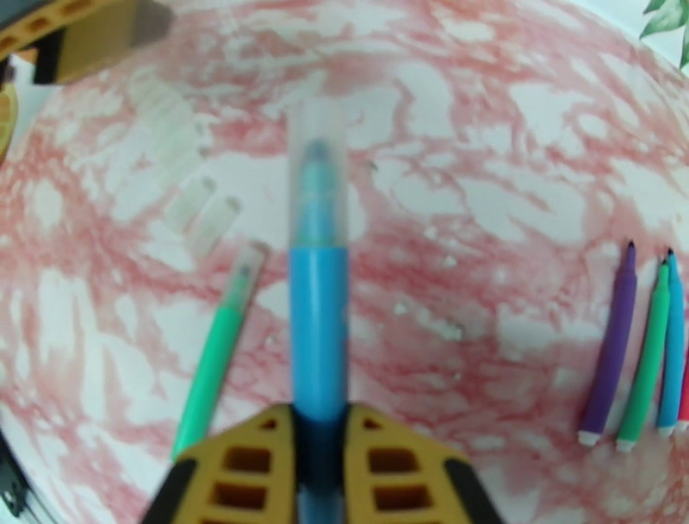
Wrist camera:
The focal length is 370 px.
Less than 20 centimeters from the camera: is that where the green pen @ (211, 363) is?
Yep
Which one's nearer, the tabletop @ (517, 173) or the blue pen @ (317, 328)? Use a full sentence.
Looking at the tabletop @ (517, 173) and the blue pen @ (317, 328), what sits nearer the lens is the blue pen.
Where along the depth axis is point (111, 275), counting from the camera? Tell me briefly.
Point (111, 275) is at a depth of 21.7 centimeters.
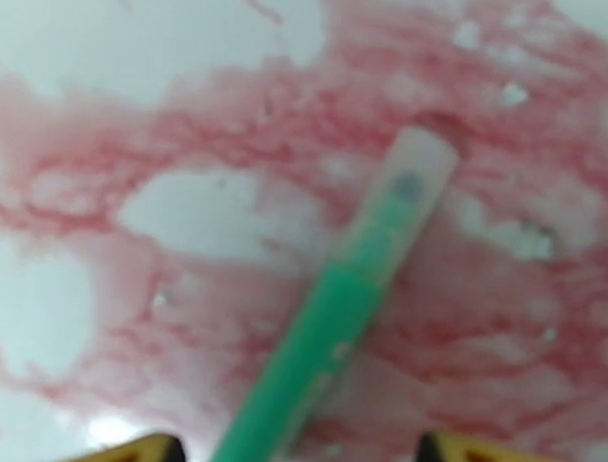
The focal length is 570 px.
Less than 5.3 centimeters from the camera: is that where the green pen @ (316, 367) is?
Nope
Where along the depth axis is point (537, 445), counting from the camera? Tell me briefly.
Point (537, 445) is at a depth of 12.6 centimeters.
